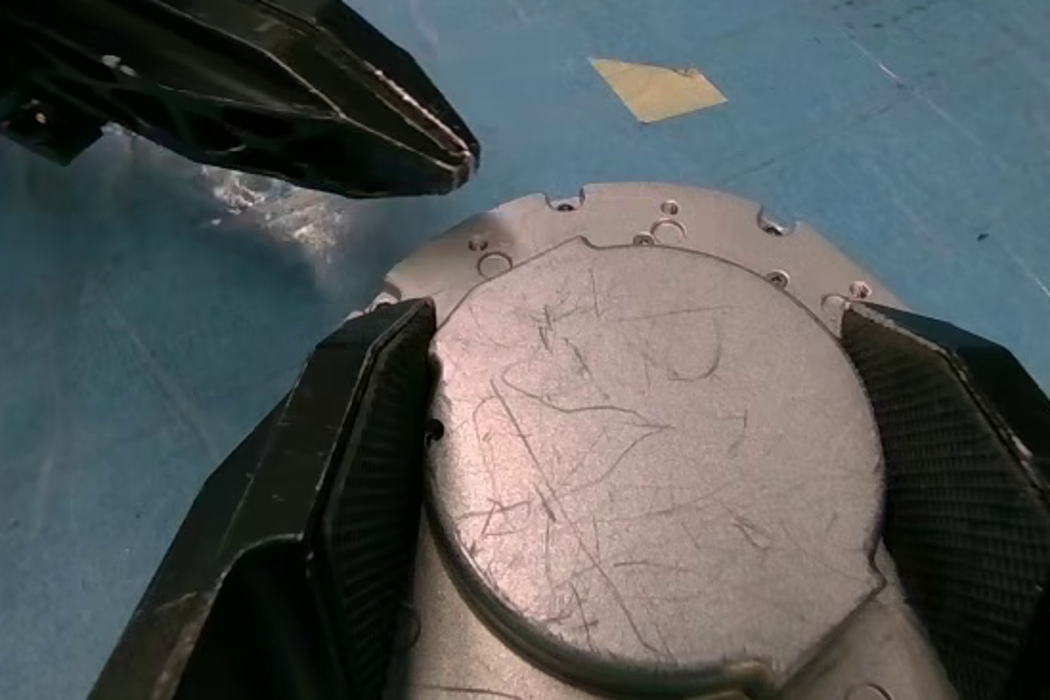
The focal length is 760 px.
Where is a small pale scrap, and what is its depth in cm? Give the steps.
Pixel: (656, 94)
Endpoints: (612, 89), (726, 100)
Apparent span = √((726 - 612)² + (100 - 89)²) = 115 px
Physical span ≈ 2.9 cm
Depth = focal length × physical span / apparent span = 760 × 2.9 / 115 = 19.2 cm
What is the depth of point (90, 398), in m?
0.141
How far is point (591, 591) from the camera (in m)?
0.075
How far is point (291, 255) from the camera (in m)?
0.161
